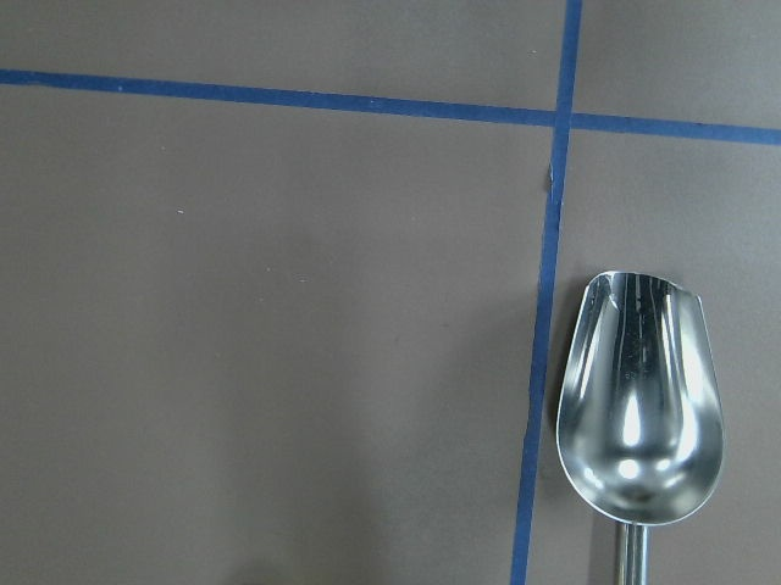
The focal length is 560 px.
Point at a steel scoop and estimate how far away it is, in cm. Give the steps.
Pixel: (637, 402)
Edge pixels: (557, 428), (723, 428)
Apparent size = 723 - 557 = 166 px
True size ≈ 9.8 cm
Distance = focal length * true size / apparent size = 560 * 9.8 / 166 = 33.1 cm
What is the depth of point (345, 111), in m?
0.36
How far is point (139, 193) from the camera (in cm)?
36.6
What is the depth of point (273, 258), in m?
0.37
